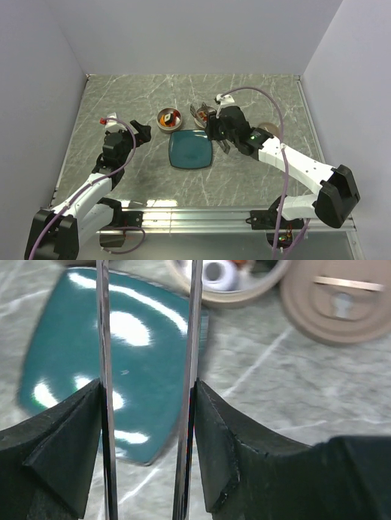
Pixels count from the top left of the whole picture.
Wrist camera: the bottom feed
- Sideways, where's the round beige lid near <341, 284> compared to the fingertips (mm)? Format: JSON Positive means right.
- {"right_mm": 161}
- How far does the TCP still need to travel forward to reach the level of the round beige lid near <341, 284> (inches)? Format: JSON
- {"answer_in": 4.9}
